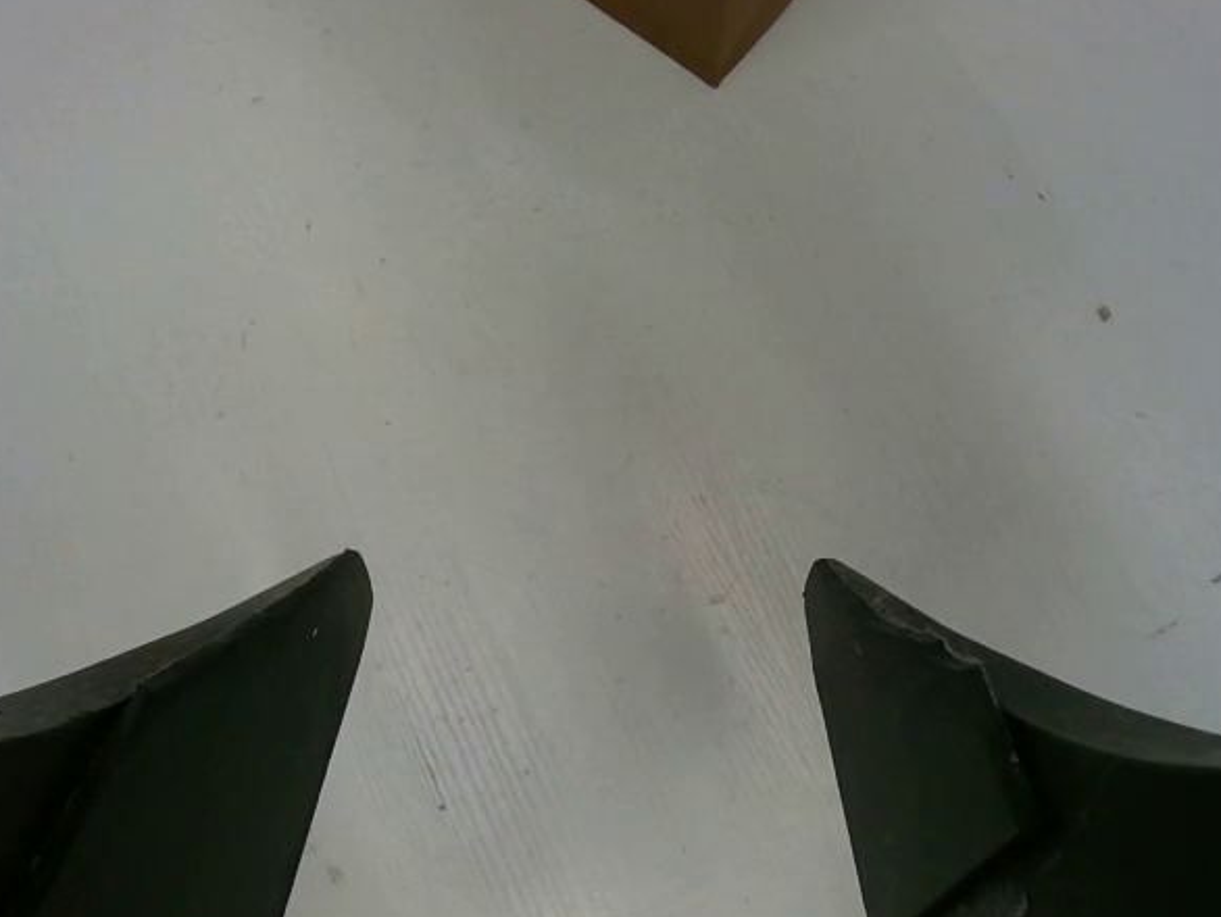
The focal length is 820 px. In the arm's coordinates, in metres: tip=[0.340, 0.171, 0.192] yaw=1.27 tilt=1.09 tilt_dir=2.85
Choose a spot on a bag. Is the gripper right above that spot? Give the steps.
Bag: pixel (692, 17)
Where the gripper would land: (611, 619)
Error right in the image ≈ 0.032 m
Error up in the image ≈ 0.237 m
Image right, in the arm's axes = (cos(yaw), sin(yaw)) = (cos(1.27), sin(1.27)) = (0.296, 0.955)
Image up, in the arm's axes = (-sin(yaw), cos(yaw)) = (-0.955, 0.296)
Move = error right × image right + error up × image up = 0.032 × (0.296, 0.955) + 0.237 × (-0.955, 0.296) = (-0.217, 0.101) m
Target = tip + move = (0.340, 0.171) + (-0.217, 0.101) = (0.123, 0.272) m
Length of the move = √((-0.217)² + 0.101²) = 0.239 m
Lined up (within 0.02 m)? 0.239 ≥ 0.02, so no
